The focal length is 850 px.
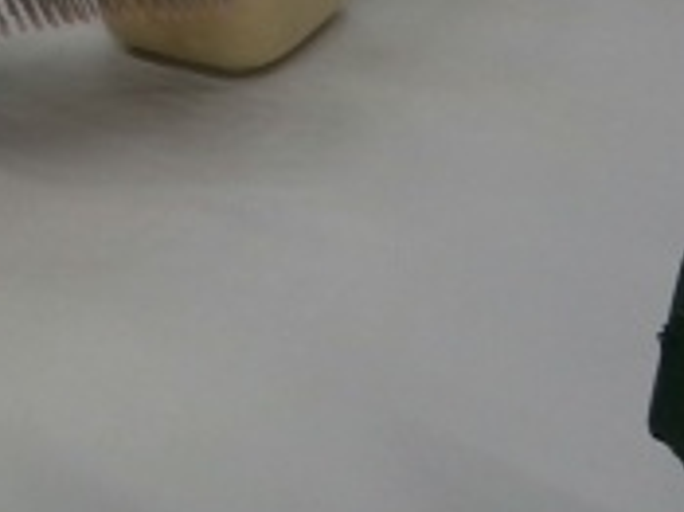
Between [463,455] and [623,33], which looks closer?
[463,455]

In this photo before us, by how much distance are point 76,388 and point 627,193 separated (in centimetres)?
16.6

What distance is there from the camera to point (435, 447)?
0.622 ft

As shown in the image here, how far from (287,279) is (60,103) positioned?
12.8cm

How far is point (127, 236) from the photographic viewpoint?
0.790 feet

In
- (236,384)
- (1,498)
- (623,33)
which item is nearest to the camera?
(1,498)

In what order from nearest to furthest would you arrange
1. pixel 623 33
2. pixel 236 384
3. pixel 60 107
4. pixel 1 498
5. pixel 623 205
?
pixel 1 498 → pixel 236 384 → pixel 623 205 → pixel 60 107 → pixel 623 33

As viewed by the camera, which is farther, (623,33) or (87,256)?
(623,33)

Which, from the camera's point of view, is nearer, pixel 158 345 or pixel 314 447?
pixel 314 447

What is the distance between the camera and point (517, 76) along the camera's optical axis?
12.40 inches

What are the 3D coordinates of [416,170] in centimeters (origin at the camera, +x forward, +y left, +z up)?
(26.9, -2.2, 2.7)

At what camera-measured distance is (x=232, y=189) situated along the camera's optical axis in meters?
0.260

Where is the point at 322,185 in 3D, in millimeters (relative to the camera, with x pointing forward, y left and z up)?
(262, 7, 21)

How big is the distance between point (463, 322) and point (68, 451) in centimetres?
10.1

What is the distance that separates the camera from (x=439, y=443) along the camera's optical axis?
190 mm

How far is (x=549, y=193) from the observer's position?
0.857ft

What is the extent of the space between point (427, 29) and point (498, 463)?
0.206 m

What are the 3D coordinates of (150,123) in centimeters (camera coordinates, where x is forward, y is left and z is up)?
(28.8, 6.7, 4.6)

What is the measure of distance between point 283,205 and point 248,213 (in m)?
0.011

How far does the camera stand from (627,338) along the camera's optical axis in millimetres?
217

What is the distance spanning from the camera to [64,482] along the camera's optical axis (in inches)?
6.97

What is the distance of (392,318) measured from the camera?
22.0 centimetres

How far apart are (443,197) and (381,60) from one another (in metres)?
0.087
